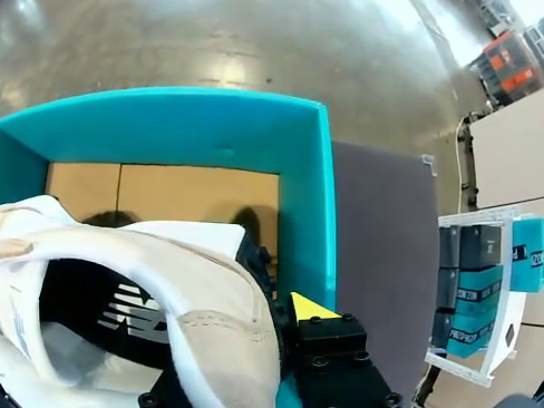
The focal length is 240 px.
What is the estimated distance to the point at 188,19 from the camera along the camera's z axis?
3.922 feet

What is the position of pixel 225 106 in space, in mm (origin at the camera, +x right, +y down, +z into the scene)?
(-37, -78, 174)

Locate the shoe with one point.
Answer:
(212, 313)

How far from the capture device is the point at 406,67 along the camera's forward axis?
158.8 centimetres

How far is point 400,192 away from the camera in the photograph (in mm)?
358

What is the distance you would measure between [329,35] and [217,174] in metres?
1.781

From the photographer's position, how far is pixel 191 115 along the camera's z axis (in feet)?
0.592

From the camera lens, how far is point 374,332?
30.8cm

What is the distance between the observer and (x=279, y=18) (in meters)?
1.357

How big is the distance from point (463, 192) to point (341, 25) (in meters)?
1.750

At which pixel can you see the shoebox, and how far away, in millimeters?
[155,123], 185 millimeters

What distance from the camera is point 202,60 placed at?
3.812 ft

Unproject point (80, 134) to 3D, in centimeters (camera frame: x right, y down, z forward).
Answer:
(-20.2, -7.5, 17.9)

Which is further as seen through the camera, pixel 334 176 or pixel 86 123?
pixel 334 176

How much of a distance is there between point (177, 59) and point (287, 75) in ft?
2.201

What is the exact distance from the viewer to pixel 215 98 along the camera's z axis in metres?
0.164

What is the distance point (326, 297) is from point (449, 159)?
202.3cm

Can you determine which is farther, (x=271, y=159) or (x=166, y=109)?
(x=271, y=159)

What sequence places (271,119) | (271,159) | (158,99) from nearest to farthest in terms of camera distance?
(158,99), (271,119), (271,159)
